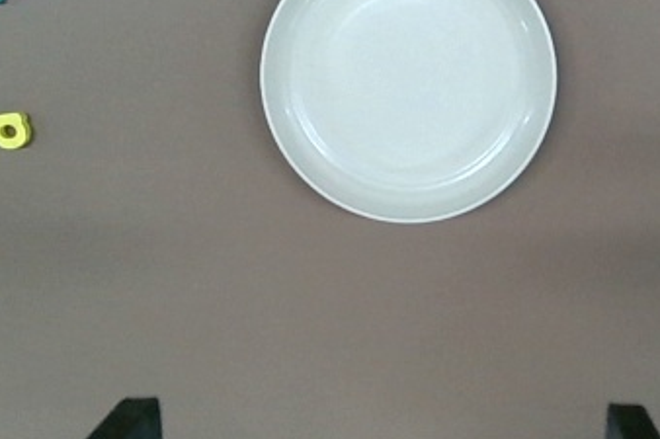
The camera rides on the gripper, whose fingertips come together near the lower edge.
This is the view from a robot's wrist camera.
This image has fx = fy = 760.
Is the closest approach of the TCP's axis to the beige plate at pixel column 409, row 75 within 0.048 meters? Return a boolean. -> False
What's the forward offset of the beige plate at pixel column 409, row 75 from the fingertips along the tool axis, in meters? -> 0.373
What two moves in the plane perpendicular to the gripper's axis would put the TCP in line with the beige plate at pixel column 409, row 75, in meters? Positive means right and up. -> (-0.007, 0.066)
